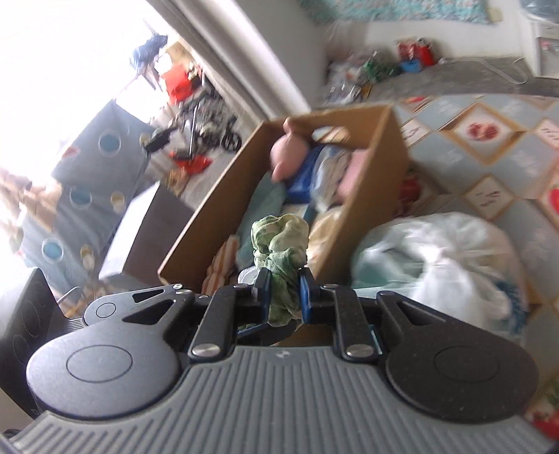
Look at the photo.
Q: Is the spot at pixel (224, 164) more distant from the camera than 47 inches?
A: yes
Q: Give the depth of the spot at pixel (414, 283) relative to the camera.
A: 8.6 inches
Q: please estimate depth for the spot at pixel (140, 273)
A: 43.8 inches
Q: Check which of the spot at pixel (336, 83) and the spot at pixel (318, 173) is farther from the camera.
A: the spot at pixel (336, 83)
